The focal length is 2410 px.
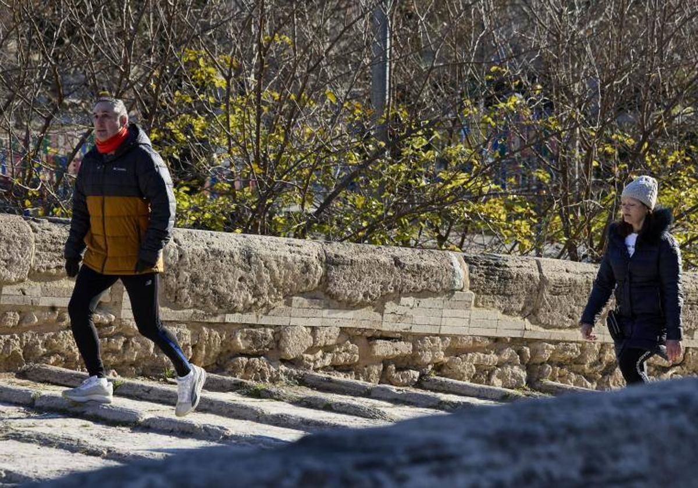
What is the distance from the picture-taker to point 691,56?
21.1 m

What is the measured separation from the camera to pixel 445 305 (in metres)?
15.3

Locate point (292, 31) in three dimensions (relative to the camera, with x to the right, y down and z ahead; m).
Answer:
(-0.45, -1.68, 18.95)

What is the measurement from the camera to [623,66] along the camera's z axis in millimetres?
20531

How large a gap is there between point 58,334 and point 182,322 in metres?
0.87

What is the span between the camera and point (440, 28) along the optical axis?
22.6 m

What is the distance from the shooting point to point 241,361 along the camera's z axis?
45.0 feet

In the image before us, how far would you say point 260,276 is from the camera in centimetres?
1376

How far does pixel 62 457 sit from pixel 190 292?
432cm

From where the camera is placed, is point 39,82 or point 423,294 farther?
point 39,82

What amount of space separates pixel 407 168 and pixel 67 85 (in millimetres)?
4103

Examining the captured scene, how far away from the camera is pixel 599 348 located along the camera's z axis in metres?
17.2

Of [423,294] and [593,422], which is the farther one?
[423,294]

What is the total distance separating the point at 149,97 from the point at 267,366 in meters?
5.52

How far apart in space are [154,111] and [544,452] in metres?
15.6

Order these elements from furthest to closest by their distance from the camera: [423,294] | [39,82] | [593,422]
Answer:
[39,82], [423,294], [593,422]

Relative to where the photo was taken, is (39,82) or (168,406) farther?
(39,82)

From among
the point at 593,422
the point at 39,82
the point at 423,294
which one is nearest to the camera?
the point at 593,422

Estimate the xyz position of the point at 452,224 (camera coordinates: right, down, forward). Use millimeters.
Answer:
(857, -162, 20031)

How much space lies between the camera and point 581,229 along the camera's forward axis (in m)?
20.4

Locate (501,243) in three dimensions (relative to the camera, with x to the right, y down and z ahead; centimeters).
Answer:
(129, 0, 2044)

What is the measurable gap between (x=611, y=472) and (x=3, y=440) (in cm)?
655

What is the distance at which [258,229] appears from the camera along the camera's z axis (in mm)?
18047
